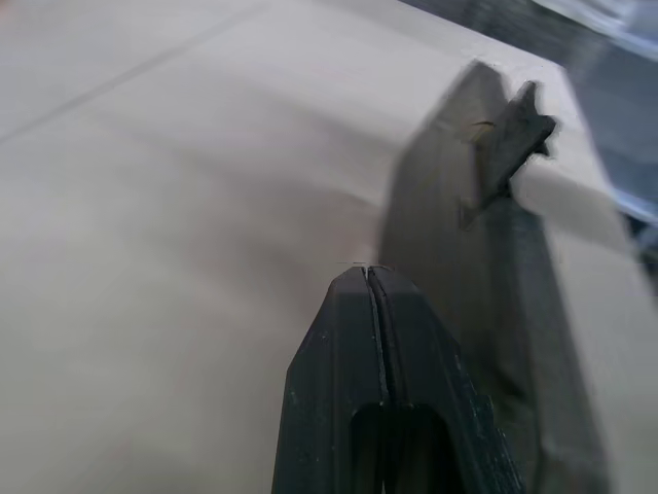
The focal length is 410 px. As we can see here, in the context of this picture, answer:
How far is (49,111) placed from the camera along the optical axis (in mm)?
240

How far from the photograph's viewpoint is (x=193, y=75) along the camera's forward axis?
30.7 centimetres

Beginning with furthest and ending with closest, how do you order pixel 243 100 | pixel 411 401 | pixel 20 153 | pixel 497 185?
1. pixel 243 100
2. pixel 20 153
3. pixel 497 185
4. pixel 411 401

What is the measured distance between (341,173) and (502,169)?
0.504 ft

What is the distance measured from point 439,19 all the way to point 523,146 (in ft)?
1.947

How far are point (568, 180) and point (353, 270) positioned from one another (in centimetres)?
33.9

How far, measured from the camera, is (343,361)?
63mm

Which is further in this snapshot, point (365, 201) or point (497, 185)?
point (365, 201)

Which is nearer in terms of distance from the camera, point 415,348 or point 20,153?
point 415,348

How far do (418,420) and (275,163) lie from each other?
21.7 cm

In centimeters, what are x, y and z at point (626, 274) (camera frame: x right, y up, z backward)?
(21.0, -1.8, -28.2)

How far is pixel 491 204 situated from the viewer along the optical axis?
0.123 meters

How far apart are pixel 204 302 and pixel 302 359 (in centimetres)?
11.8

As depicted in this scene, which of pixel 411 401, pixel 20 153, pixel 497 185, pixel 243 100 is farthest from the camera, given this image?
pixel 243 100

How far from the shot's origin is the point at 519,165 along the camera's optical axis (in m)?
0.114

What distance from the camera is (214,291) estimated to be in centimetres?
17.9

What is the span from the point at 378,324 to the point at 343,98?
0.998 feet

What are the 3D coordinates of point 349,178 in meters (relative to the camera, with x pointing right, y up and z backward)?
(0.013, 0.045, -0.262)

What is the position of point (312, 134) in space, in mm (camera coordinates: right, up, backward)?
(-12, 81, -288)

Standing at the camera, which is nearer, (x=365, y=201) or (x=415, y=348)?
(x=415, y=348)

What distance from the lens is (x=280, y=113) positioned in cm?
29.7

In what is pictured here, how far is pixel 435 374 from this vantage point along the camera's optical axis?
0.061 m

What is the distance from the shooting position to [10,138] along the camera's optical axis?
0.217 m
